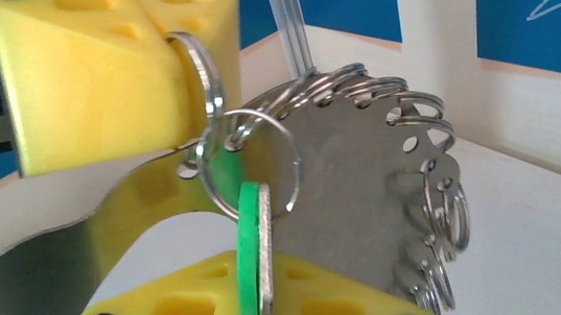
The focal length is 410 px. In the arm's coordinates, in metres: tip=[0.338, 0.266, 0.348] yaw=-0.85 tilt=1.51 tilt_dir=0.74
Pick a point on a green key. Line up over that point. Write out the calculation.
Green key: pixel (253, 250)
Where the gripper would land: (258, 270)
Offset right in the image ≈ 0.007 m
Offset up in the image ≈ -0.021 m (as if seen from straight overhead; perspective puts the point's pixel above the landing spot)
Image right, in the arm's axes = (cos(yaw), sin(yaw)) = (cos(-0.85), sin(-0.85)) = (0.660, -0.751)
Image up, in the arm's axes = (-sin(yaw), cos(yaw)) = (0.751, 0.660)
Move = offset right × image right + offset up × image up = 0.007 × (0.660, -0.751) + (-0.021) × (0.751, 0.660) = (-0.011, -0.019) m
Goal = tip + move = (0.338, 0.266) + (-0.011, -0.019) = (0.327, 0.247) m
Distance to move = √((-0.011)² + (-0.019)²) = 0.022 m
Lined up before moving (within 0.02 m)? 0.022 ≥ 0.02, so no
